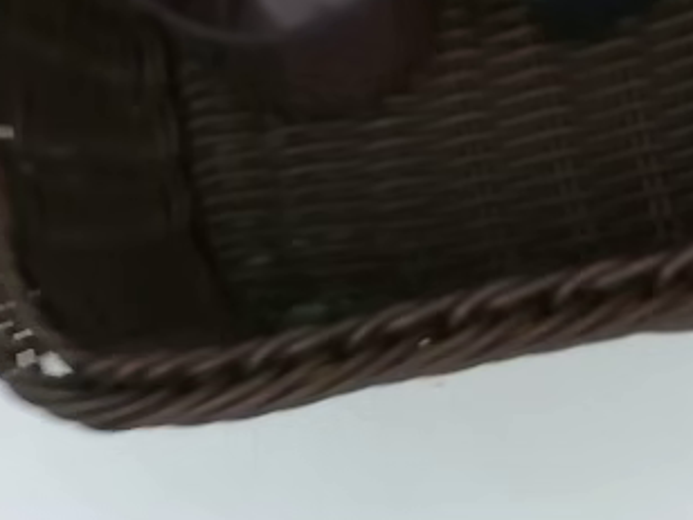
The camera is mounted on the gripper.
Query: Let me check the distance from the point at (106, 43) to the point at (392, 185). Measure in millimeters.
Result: 85 mm
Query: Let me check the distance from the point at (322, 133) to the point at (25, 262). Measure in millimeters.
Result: 109 mm
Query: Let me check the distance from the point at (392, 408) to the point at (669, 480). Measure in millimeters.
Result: 74 mm
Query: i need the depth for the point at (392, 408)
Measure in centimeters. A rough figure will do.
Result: 37 cm
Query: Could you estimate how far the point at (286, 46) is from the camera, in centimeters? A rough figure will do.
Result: 33 cm
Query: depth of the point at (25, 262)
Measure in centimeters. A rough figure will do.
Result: 29 cm
